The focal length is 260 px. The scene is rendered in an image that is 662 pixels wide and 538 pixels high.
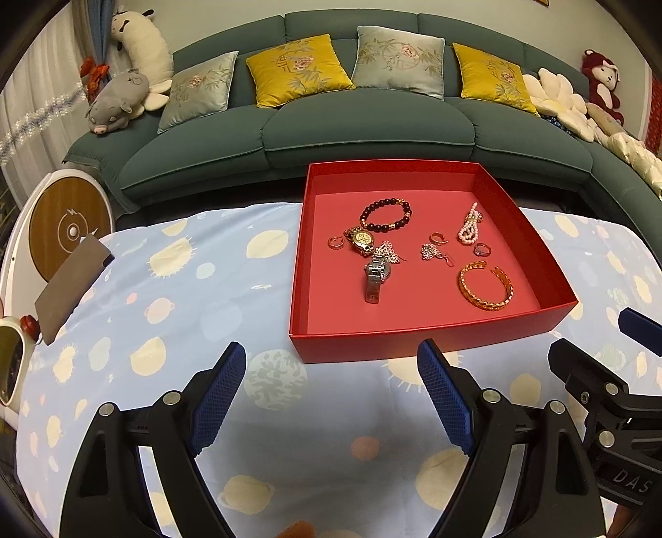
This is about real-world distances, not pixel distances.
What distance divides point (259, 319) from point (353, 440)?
132mm

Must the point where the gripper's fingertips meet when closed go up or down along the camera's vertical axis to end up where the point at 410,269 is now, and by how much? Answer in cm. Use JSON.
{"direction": "up", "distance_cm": 4.4}

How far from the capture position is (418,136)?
0.678m

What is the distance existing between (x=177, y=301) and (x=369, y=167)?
0.283 meters

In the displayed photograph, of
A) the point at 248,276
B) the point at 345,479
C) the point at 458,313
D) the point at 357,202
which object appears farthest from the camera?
the point at 357,202

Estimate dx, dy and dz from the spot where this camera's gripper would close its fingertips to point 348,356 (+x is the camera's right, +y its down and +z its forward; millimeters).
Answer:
(12, 23, 51)

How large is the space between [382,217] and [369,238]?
0.058 meters

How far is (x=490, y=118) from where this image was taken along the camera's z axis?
2.190ft

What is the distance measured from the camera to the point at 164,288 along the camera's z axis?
0.257 meters

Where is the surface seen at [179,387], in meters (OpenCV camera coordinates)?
(-0.135, 0.096, 0.182)

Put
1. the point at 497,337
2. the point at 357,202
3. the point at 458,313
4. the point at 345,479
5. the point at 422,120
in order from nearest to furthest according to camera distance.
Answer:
the point at 345,479
the point at 497,337
the point at 458,313
the point at 357,202
the point at 422,120

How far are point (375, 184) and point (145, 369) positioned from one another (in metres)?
0.353

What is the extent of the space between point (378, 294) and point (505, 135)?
33.95 inches

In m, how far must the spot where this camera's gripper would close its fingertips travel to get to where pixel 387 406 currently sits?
0.079

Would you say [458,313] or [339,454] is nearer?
[339,454]

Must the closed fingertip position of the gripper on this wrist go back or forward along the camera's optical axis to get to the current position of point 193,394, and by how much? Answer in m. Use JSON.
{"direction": "back", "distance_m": 0.058}

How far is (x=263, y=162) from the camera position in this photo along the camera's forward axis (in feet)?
2.553

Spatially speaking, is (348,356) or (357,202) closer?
(348,356)

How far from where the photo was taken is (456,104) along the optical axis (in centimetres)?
76.4

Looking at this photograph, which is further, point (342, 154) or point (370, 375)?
point (342, 154)

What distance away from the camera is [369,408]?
0.547 feet

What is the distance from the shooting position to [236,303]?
0.237 metres

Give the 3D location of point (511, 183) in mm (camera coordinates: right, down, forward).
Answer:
(938, -493, 1036)

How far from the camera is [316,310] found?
0.225 m

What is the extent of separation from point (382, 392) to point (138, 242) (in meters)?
0.396

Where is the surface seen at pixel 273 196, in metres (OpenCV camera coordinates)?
(-0.259, -0.361, 1.073)

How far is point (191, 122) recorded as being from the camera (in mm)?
853
